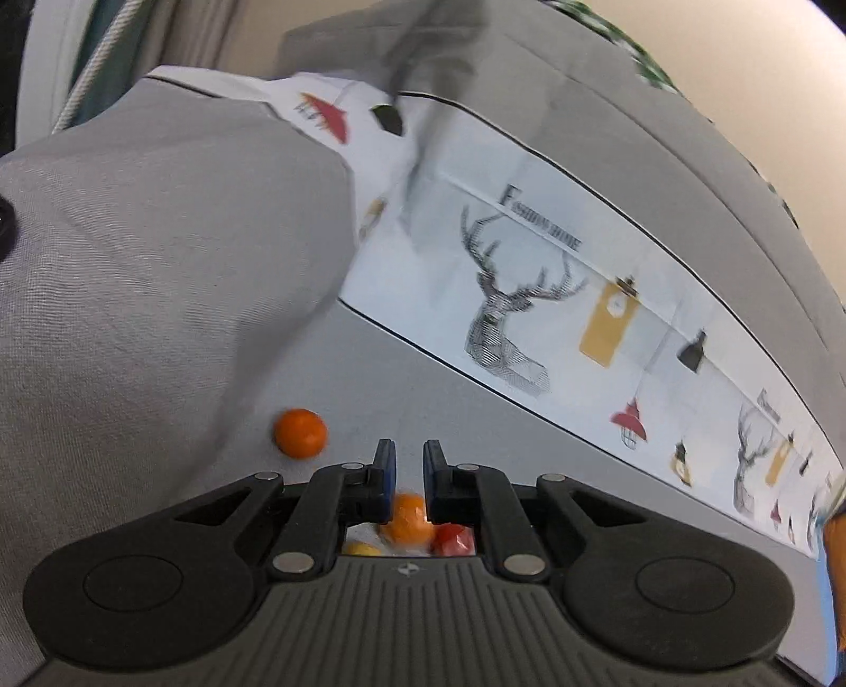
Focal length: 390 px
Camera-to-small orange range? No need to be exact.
0.27 meters

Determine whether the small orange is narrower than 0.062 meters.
yes

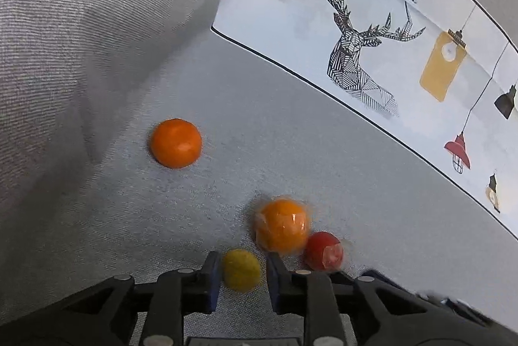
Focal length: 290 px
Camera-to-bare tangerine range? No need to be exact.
0.20 meters

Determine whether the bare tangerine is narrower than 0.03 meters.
no

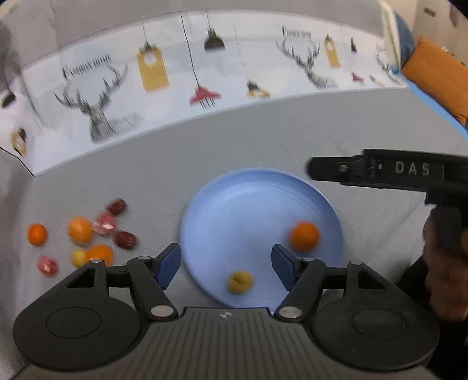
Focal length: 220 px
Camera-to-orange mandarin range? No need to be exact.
0.24 meters

